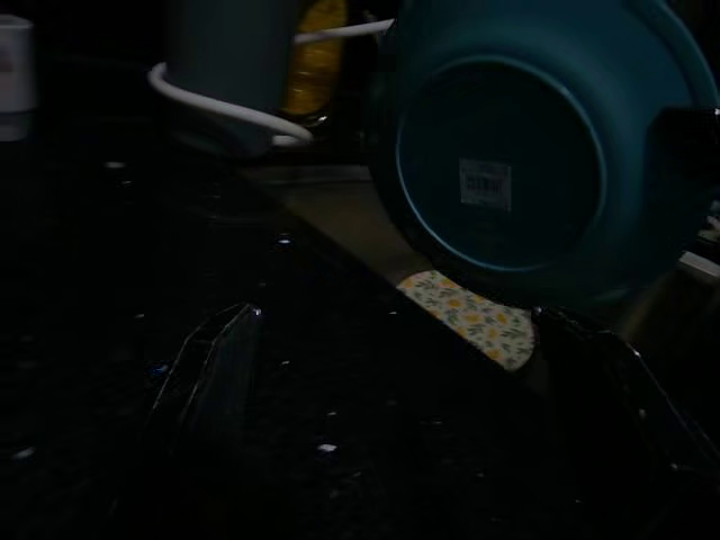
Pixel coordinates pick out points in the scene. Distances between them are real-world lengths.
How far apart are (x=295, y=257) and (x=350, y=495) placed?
17.5 centimetres

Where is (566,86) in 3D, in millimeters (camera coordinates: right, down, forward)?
(90, -80, 202)

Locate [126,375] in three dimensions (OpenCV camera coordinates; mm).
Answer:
(-101, 46, 194)

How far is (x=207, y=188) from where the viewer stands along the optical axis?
37.6cm

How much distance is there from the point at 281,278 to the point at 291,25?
26.7 cm

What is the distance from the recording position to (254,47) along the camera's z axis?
406mm

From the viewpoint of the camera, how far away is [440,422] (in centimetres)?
21.3

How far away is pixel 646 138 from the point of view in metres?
0.201

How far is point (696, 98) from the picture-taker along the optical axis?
19.3 centimetres

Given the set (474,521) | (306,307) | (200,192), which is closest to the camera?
(474,521)

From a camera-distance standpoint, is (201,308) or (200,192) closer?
(201,308)

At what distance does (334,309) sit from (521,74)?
0.157 metres

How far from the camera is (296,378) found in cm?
21.8

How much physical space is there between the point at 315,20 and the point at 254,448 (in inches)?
18.71

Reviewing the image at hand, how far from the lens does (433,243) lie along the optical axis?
0.287m

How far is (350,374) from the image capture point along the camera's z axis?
0.750 feet

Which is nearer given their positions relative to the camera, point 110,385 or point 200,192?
point 110,385

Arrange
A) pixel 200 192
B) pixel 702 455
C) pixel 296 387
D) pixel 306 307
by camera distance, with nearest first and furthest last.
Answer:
pixel 702 455
pixel 296 387
pixel 306 307
pixel 200 192

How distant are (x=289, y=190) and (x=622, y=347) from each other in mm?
483

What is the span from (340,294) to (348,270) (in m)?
0.023

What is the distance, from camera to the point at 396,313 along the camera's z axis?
10.89 inches

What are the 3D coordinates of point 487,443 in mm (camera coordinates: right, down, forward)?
(56, 81, 208)

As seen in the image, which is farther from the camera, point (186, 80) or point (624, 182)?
point (186, 80)
